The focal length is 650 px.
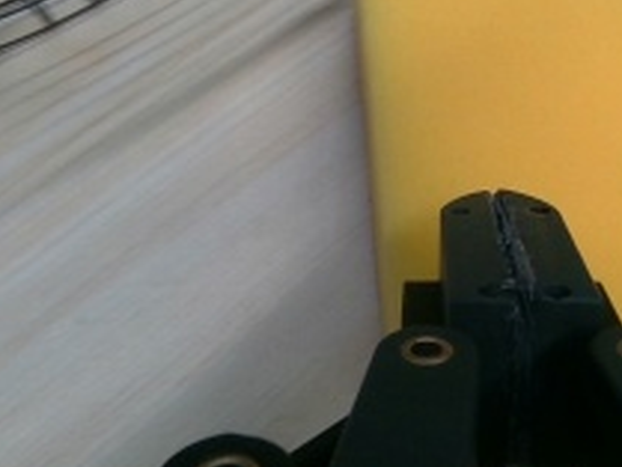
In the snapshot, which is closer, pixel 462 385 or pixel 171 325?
pixel 462 385

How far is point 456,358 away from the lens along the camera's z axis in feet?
0.225

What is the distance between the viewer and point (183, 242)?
150 millimetres

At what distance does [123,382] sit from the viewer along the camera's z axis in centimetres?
14.0

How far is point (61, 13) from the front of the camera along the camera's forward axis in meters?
0.173

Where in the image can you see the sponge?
[537, 69]

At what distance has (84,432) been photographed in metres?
0.137

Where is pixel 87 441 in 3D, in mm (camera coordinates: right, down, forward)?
(-42, 40, 137)

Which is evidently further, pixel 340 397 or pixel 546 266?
pixel 340 397

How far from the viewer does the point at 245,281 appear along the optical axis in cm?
14.6

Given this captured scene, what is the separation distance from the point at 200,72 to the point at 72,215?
4.5cm

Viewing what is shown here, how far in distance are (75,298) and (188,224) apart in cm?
2.7

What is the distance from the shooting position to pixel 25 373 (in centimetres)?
14.2

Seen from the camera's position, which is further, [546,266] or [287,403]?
[287,403]

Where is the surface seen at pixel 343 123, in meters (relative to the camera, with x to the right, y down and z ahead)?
(0.008, -0.027, 0.158)

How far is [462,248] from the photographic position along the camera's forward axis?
0.087 meters

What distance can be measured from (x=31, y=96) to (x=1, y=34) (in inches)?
0.79

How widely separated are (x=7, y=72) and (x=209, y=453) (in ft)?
0.442
